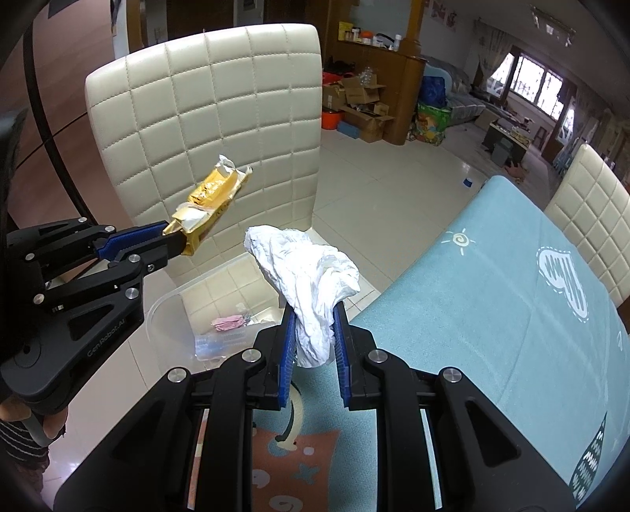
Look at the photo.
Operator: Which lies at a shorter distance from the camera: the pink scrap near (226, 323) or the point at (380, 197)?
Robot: Should be the pink scrap near (226, 323).
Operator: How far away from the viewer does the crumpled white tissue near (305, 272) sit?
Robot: About 0.115 metres.
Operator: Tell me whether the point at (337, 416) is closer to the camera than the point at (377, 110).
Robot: yes
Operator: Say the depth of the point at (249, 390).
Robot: Roughly 0.063 metres from the viewpoint.
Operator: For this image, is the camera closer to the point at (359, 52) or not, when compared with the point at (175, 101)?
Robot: no
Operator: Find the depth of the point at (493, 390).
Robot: 0.145 metres from the camera.
